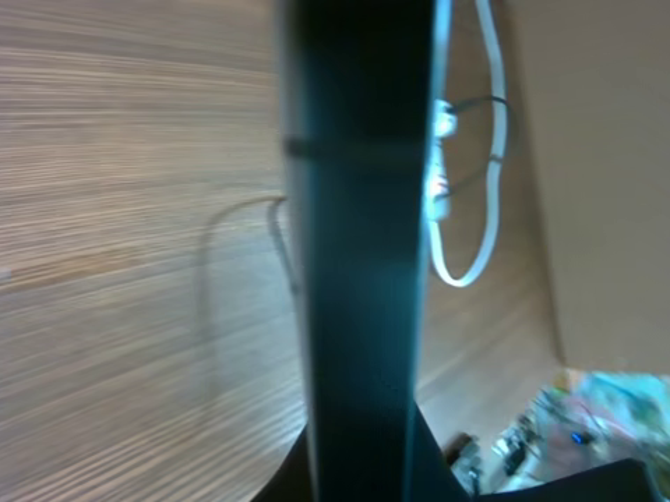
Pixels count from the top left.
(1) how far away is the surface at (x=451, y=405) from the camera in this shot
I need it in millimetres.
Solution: 615mm.
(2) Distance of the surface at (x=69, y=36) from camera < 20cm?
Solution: no
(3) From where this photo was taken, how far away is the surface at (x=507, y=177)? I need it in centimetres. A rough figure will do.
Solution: It's roughly 77cm from the lens.
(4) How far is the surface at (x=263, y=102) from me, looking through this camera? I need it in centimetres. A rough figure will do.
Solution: The depth is 44cm.
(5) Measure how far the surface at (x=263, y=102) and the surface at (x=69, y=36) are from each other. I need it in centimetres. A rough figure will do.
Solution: Just about 16cm.
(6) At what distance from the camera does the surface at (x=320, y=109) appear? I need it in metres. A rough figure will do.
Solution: That's 0.05m.
